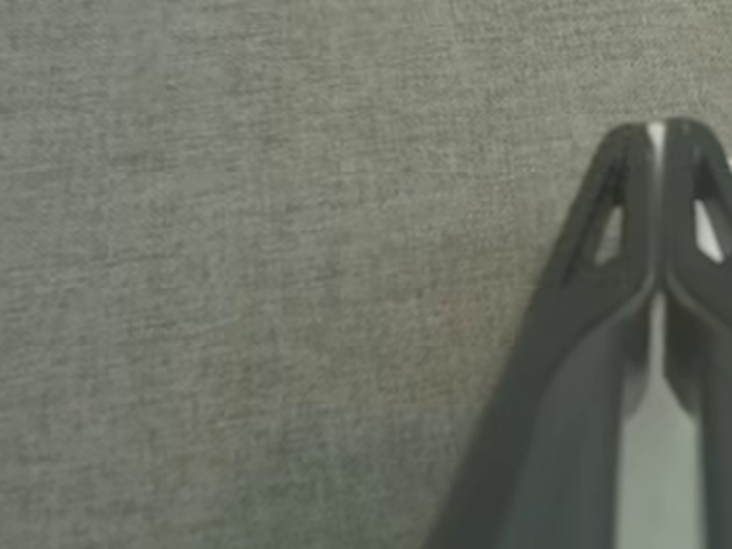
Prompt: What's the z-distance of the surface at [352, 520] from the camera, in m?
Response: roughly 0.131 m

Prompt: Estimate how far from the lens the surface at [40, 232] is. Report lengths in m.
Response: roughly 0.149 m

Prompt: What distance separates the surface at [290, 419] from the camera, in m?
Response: roughly 0.136 m

